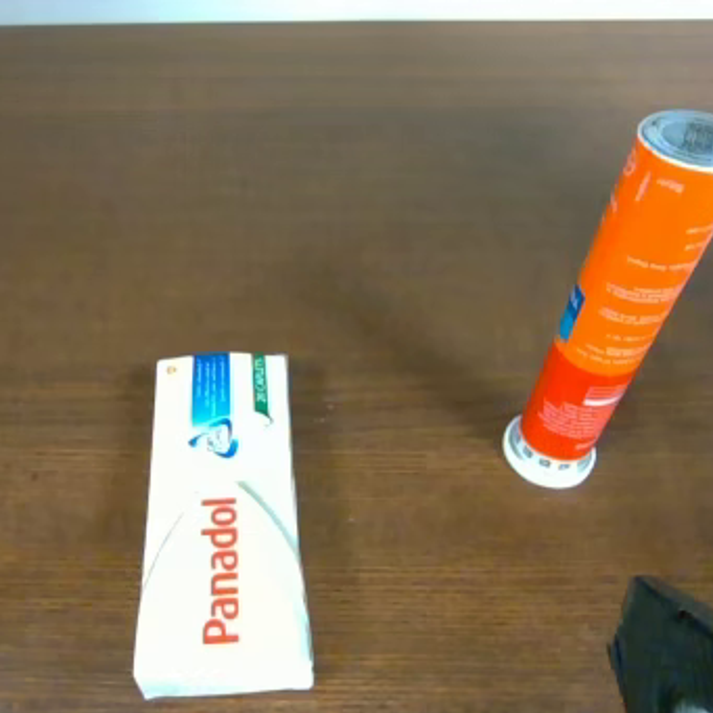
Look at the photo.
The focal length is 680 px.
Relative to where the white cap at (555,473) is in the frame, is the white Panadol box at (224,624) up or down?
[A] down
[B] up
[A] down
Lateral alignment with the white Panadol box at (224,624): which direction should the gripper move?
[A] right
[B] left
[B] left
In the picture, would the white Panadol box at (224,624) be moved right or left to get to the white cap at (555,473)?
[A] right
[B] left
[A] right
